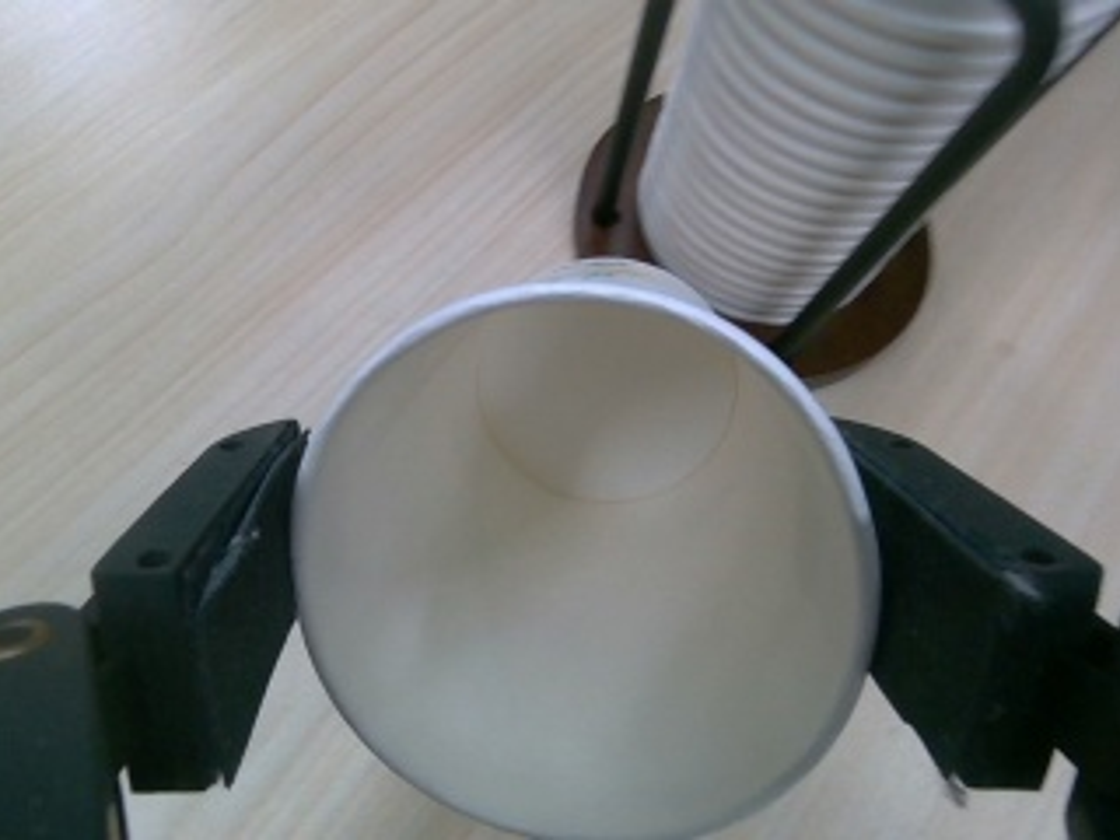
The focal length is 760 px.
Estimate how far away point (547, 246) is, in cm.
23.4
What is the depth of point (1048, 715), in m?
0.07
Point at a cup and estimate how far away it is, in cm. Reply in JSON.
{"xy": [589, 568], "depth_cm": 13.1}
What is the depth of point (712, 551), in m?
0.12
